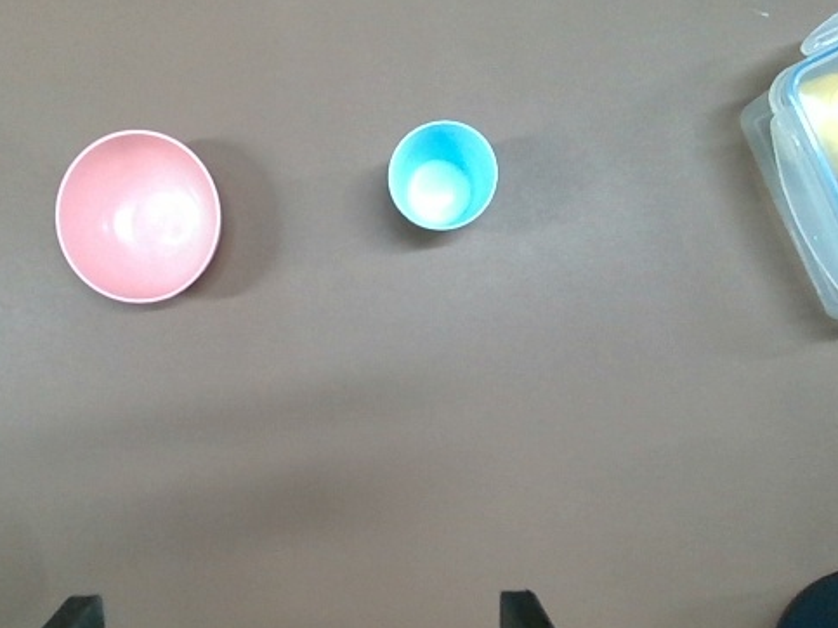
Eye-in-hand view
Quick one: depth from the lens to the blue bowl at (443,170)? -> Seen from the camera, the blue bowl at (443,170) lies at a depth of 54.4 centimetres.
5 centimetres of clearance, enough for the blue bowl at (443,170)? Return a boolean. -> false
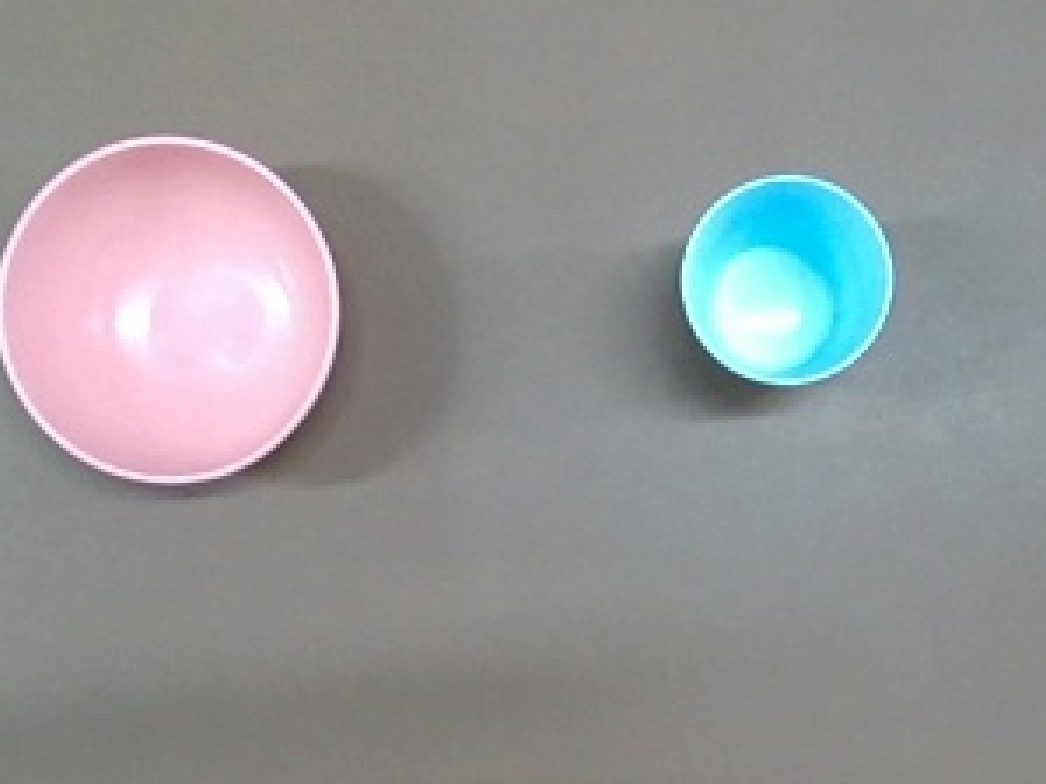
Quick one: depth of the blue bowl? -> Seen from the camera, the blue bowl lies at a depth of 56.4 centimetres.
